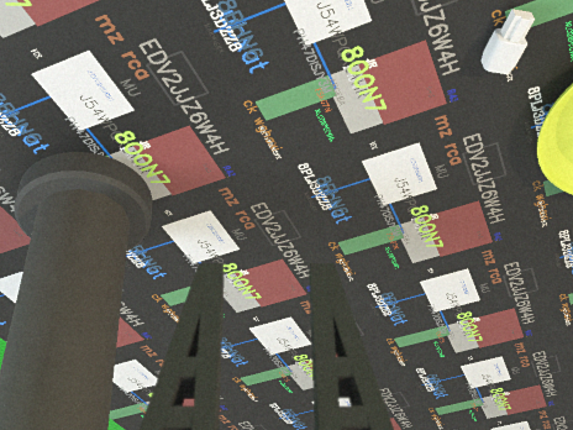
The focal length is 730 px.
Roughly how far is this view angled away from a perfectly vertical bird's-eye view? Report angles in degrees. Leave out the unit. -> 49
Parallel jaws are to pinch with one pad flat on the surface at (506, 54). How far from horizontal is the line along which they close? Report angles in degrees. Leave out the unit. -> 90
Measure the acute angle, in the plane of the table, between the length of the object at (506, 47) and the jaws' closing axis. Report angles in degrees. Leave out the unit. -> 78
